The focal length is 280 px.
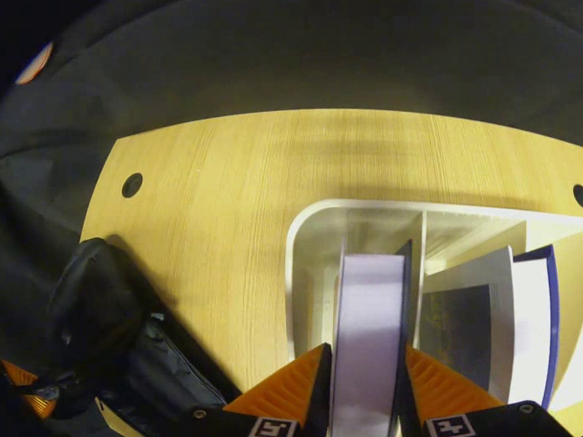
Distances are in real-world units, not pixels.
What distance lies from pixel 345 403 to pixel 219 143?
1.458 ft

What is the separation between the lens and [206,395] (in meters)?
0.26

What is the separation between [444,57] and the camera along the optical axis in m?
0.24

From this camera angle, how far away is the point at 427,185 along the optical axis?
1.046 ft

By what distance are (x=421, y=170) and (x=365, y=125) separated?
118 mm

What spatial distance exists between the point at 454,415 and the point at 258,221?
0.33 m

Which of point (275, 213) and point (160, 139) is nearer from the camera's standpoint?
point (275, 213)

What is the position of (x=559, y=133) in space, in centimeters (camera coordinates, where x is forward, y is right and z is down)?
(27.7, 45.7, -20.2)

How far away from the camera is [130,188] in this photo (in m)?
0.47

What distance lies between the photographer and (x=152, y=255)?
0.39 metres

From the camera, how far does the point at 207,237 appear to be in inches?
14.80

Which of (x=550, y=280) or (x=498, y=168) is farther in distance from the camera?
(x=498, y=168)

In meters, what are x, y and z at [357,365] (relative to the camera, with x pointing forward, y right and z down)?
(0.113, 0.029, 0.083)

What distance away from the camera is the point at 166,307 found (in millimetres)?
345

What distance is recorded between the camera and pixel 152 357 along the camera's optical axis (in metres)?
0.29

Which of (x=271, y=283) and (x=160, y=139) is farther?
(x=160, y=139)

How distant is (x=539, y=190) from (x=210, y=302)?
520 mm

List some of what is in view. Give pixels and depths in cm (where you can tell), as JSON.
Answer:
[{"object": "bookshelf", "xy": [312, 270]}, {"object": "thick book", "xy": [366, 353], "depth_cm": 11.4}]
